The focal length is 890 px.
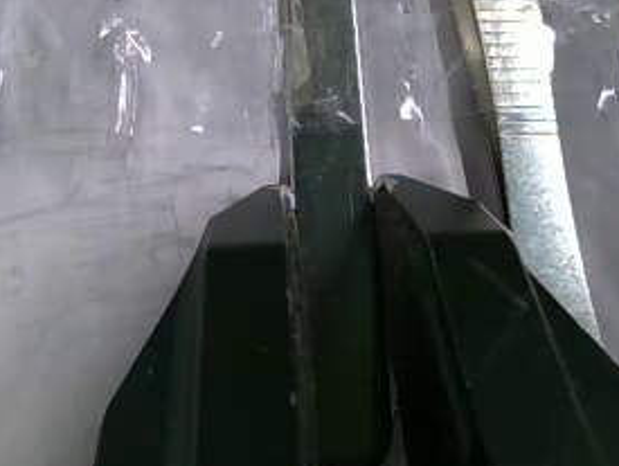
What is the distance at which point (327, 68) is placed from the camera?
113mm

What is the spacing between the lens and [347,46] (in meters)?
0.115

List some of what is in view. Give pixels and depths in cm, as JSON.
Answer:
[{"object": "flat scalpel handle", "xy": [318, 7], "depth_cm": 11.7}]

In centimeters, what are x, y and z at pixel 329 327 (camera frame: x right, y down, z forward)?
(0.2, 0.9, 9.2)

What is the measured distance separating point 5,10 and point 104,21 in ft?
0.048

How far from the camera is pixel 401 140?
11.2 centimetres

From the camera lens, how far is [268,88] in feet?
0.376

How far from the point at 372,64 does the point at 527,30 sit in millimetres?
22

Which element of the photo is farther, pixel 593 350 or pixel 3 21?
pixel 3 21

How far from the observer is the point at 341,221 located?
9.6cm

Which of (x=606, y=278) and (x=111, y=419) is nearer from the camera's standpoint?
(x=111, y=419)

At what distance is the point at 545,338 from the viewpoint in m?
0.070

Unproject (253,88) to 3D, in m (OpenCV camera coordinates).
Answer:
(-0.007, -0.019, 0.115)

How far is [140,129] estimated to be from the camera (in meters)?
0.112

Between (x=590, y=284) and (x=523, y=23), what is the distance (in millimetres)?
36

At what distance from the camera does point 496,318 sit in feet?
0.233
